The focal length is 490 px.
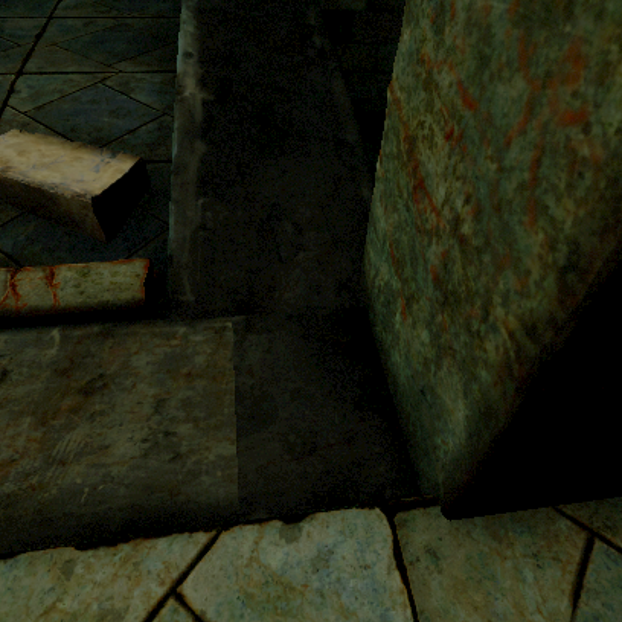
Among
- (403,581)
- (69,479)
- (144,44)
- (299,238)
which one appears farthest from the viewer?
(144,44)

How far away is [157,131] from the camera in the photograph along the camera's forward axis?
2.34m

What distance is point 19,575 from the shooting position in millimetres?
968

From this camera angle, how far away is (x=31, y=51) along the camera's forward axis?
8.81ft

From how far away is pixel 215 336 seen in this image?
1.49 meters

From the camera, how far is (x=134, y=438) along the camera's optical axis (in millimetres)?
1278

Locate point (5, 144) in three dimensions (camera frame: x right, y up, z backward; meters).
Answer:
(-1.35, 0.74, -2.05)

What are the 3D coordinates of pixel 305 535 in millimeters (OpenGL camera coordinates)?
(-11, -434, -1037)

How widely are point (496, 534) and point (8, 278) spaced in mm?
1566

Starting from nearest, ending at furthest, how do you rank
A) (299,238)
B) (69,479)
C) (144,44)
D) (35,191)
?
(69,479) → (299,238) → (35,191) → (144,44)

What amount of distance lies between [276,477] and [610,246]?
0.94 meters

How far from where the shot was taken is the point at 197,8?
244 cm

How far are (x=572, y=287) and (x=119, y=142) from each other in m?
2.25

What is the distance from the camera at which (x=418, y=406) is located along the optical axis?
1.18 m

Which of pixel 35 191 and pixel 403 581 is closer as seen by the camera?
pixel 403 581

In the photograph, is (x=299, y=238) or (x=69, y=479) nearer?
(x=69, y=479)

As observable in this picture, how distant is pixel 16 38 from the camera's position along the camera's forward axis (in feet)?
9.08

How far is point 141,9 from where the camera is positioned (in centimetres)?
313

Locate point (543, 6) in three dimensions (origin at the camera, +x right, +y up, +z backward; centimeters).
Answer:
(28, 37, -55)

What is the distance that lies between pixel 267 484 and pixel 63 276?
958 mm

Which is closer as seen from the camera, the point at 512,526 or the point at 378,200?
the point at 512,526

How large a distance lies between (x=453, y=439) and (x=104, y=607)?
0.70 meters

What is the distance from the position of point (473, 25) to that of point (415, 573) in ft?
3.28
